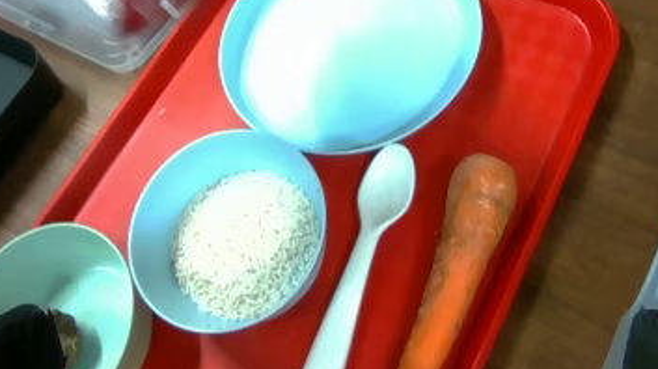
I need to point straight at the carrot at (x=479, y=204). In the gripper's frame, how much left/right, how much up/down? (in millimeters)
right 75, down 107
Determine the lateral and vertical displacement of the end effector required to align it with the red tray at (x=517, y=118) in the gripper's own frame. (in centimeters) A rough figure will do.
right 11, down 9
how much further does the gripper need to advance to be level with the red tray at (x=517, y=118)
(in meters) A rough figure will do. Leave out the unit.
0.28
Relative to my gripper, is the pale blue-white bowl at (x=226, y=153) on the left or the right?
left
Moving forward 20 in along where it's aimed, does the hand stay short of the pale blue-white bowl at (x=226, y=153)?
no
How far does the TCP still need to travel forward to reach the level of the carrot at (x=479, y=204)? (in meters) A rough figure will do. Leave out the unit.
0.21
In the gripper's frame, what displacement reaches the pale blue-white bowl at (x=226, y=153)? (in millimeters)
left 72, down 108, forward 264
